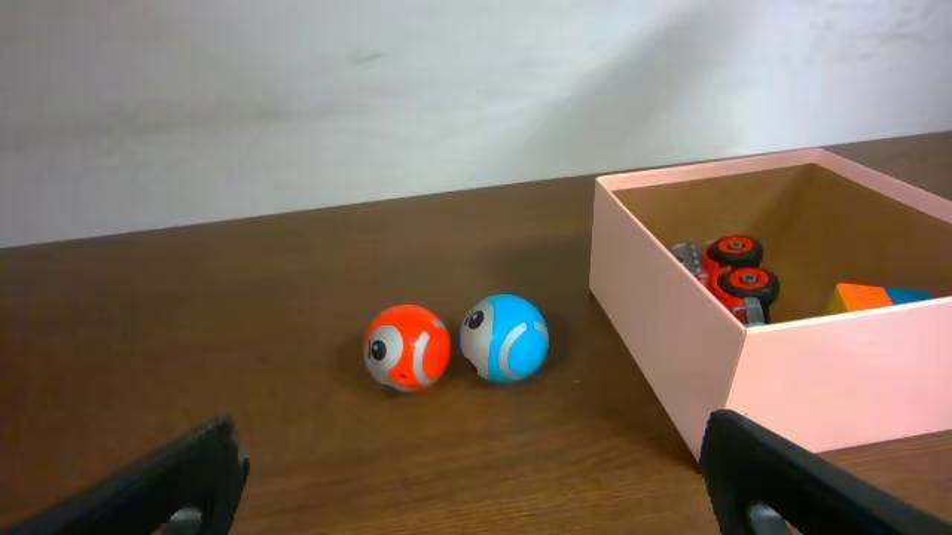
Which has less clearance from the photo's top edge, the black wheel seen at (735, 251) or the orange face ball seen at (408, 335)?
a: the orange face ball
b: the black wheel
b: the black wheel
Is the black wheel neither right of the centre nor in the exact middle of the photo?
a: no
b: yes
a: no
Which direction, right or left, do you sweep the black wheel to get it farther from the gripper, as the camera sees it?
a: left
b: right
b: right
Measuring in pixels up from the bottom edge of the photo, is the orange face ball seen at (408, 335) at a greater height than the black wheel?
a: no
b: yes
a: no
